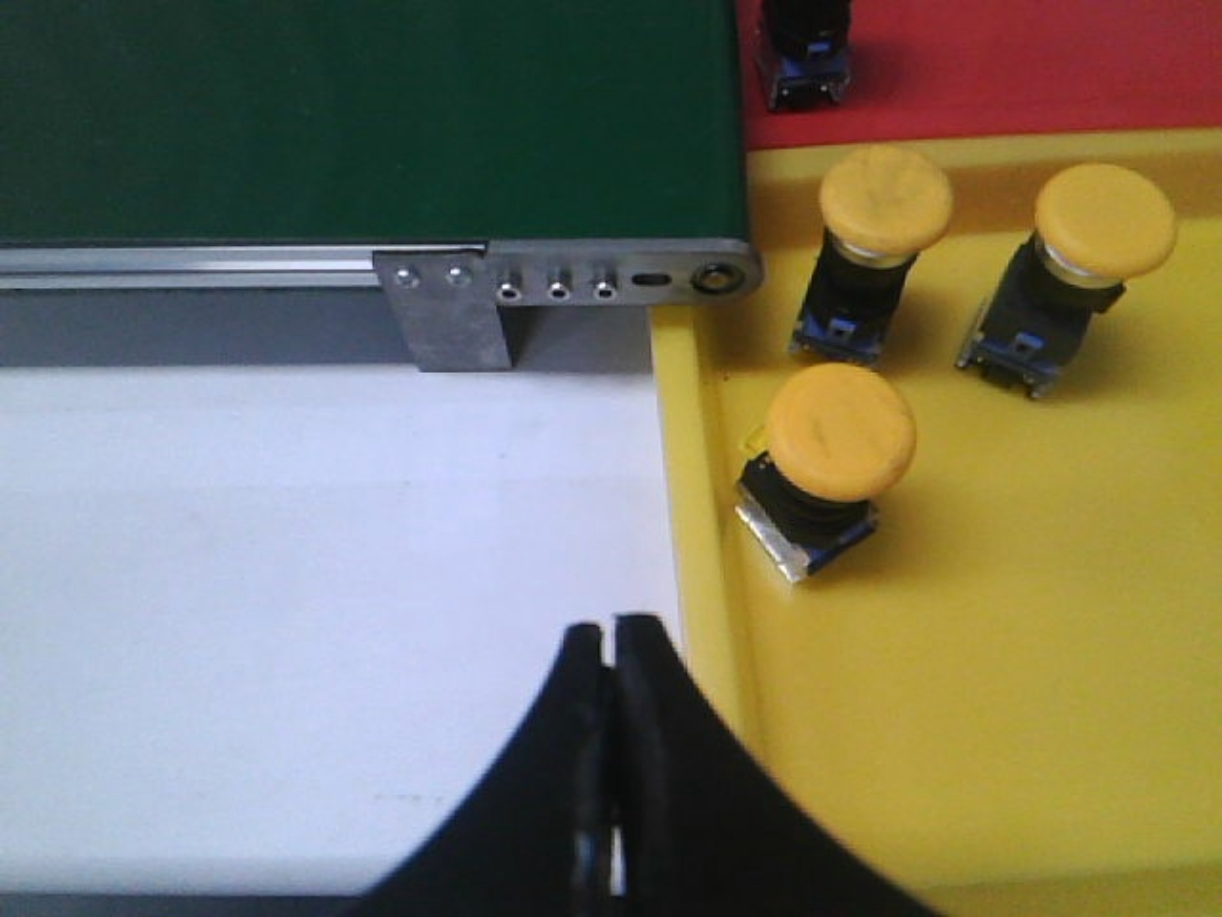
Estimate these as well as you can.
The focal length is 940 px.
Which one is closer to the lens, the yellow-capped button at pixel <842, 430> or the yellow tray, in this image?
the yellow-capped button
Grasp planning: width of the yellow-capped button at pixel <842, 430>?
37 millimeters
